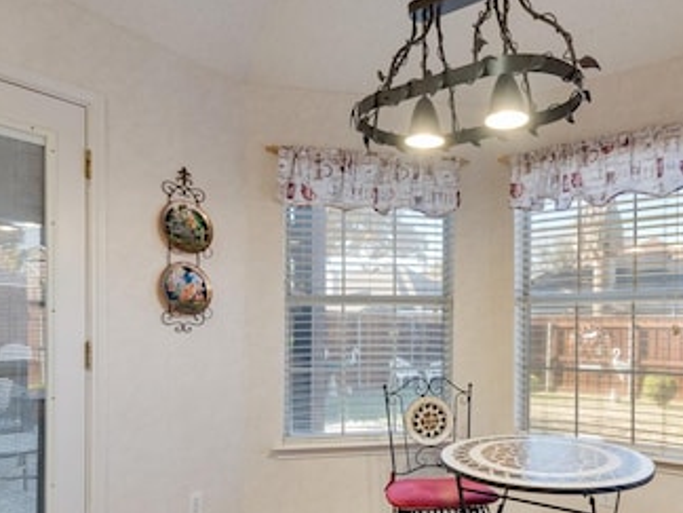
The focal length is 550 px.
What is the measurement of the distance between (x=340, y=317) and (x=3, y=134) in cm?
165

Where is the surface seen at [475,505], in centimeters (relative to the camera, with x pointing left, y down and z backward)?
(-59, 109, -226)

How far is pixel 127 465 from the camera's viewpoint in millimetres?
2496

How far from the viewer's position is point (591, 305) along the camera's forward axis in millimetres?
2740

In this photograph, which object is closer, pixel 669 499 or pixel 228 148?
pixel 669 499

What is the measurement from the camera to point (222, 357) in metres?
2.87

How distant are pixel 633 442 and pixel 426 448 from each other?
1083 mm

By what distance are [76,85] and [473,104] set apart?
190cm

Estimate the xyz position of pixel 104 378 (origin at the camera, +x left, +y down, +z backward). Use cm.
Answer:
(96, 53, -246)

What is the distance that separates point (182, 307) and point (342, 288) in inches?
33.0

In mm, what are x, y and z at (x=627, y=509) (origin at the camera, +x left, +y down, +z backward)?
(-1427, 1265, -2455)

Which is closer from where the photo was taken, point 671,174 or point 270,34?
point 671,174

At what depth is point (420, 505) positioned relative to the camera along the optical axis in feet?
7.44

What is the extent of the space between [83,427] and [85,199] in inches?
36.5

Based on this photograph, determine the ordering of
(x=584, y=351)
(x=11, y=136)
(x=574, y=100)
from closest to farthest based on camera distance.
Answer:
(x=574, y=100) < (x=11, y=136) < (x=584, y=351)

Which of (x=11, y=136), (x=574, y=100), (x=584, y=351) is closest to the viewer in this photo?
(x=574, y=100)

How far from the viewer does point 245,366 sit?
9.70ft

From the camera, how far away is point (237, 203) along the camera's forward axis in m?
2.98

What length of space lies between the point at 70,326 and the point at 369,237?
4.91 ft

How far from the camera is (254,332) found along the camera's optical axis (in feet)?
9.80

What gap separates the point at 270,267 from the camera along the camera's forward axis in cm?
302

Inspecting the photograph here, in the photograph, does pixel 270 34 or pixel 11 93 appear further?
pixel 270 34

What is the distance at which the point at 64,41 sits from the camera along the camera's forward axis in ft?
8.09
